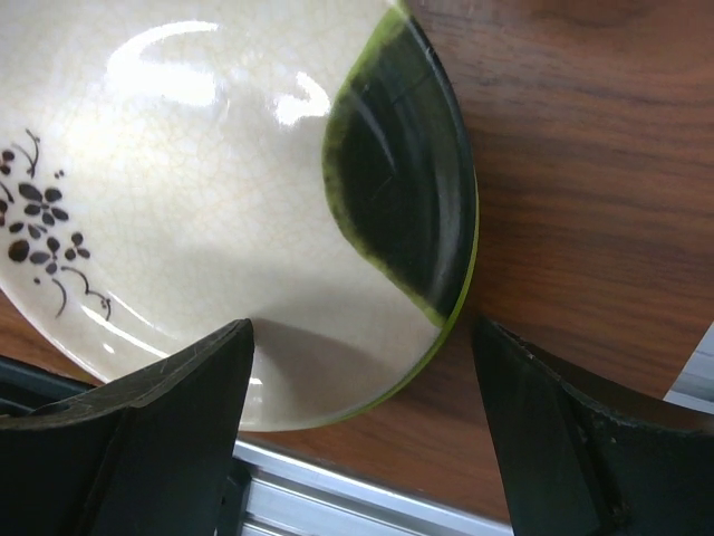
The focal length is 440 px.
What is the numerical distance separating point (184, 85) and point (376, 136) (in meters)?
0.056

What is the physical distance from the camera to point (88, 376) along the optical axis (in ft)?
0.613

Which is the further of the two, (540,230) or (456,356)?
(456,356)

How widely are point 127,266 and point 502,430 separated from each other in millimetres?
126

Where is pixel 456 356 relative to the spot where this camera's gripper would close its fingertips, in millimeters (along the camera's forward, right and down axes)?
(5, 33, 11)

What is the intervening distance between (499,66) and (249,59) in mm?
67

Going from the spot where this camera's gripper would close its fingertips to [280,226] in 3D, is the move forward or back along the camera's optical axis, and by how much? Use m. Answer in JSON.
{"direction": "back", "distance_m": 0.018}

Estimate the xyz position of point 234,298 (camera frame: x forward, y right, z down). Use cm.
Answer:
(14.4, -4.3, 0.8)

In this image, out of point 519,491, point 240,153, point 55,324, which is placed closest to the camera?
point 519,491

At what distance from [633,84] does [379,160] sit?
7.2 centimetres

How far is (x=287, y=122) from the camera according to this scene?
0.391 ft

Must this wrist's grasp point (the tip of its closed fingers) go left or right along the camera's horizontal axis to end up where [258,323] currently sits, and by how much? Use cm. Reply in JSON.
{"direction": "left", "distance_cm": 3.4}

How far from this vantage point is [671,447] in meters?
0.052

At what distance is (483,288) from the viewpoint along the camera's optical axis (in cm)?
14.4

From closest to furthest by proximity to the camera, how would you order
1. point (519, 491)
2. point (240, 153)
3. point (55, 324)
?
point (519, 491)
point (240, 153)
point (55, 324)

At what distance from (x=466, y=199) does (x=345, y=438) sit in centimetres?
11.4

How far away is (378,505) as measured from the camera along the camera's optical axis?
0.607ft

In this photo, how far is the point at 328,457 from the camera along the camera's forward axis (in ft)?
0.595

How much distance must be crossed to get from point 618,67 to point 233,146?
0.107m

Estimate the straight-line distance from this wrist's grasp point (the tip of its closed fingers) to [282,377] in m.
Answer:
0.032

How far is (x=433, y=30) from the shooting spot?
0.391 feet

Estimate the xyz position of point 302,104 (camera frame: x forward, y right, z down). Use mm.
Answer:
(116, -17, -45)

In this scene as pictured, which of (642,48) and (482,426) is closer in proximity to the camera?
(642,48)

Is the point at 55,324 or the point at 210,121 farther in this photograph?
the point at 55,324

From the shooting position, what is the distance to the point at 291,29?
0.355 feet

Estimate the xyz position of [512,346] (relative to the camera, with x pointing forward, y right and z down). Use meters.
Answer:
(0.112, 0.038, 0.018)

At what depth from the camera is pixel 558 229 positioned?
0.133 meters
